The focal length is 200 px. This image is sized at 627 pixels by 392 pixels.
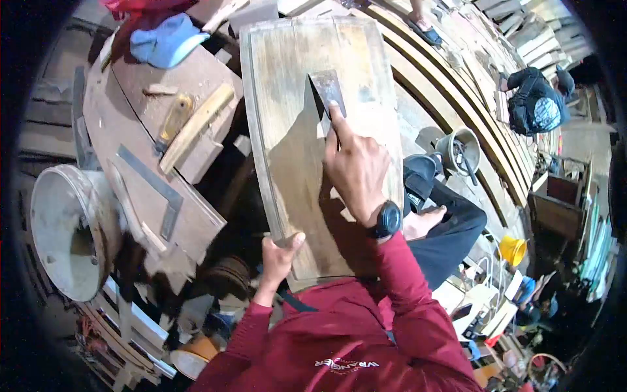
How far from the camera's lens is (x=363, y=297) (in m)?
0.396

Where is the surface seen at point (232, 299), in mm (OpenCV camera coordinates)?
(-438, 533, 823)

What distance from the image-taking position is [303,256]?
386mm

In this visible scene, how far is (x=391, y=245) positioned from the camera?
293mm

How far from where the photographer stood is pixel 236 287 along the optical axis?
2.734 ft

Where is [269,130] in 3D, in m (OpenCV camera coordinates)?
(-0.084, -0.101, 0.311)

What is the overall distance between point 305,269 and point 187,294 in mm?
681

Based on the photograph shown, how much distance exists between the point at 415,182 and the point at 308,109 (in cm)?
35.6

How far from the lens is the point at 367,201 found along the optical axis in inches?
10.70

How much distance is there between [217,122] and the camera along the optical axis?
0.307m

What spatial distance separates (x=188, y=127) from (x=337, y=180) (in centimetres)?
27.4

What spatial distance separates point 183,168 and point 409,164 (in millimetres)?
530

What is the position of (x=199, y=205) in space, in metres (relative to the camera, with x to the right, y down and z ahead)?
(-0.229, 0.026, 0.329)

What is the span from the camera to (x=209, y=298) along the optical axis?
2.354 feet

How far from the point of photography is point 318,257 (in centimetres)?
39.1

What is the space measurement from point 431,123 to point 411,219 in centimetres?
93.0

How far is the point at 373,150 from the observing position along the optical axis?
0.816ft
